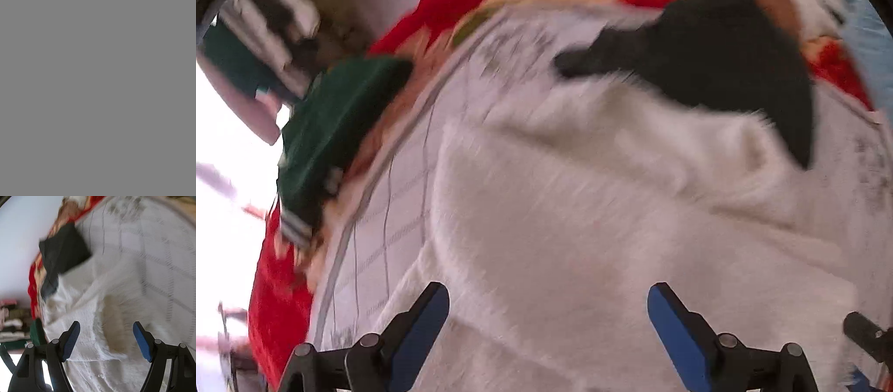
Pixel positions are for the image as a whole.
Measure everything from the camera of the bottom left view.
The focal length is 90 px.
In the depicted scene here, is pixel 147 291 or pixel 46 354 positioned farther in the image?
pixel 147 291

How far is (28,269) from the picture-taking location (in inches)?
34.70

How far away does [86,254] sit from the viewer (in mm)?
277

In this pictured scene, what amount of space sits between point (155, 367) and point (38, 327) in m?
0.76

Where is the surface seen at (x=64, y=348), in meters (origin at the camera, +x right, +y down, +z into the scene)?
(-0.030, 0.046, 0.067)

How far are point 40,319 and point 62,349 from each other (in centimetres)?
68.6

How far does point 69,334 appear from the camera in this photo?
0.09 m

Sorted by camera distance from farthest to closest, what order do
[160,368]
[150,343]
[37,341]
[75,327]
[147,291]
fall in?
1. [37,341]
2. [147,291]
3. [75,327]
4. [150,343]
5. [160,368]

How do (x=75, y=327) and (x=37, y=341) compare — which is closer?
(x=75, y=327)

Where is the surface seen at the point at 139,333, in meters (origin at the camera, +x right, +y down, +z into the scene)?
(0.043, 0.041, 0.087)

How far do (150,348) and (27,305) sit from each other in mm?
2099

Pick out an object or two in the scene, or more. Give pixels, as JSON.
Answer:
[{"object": "white garment", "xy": [84, 313]}]

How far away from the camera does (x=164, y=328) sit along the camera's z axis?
0.13 metres

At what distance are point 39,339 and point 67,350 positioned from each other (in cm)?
68.3

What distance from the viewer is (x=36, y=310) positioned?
64.6 cm

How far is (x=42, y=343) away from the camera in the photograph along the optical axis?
1.761ft

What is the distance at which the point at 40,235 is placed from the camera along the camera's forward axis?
0.60m

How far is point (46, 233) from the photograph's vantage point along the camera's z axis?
24.43 inches
